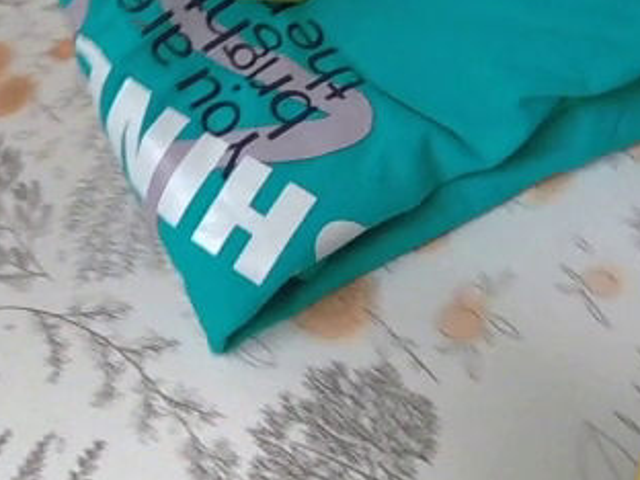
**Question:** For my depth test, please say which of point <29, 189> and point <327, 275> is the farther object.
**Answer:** Point <29, 189>

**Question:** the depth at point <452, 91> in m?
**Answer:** 0.258 m

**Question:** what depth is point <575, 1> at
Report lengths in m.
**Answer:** 0.248 m

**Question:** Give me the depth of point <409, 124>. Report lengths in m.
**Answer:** 0.259 m

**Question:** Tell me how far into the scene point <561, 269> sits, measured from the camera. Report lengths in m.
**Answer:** 0.253 m

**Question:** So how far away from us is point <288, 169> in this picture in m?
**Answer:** 0.249 m

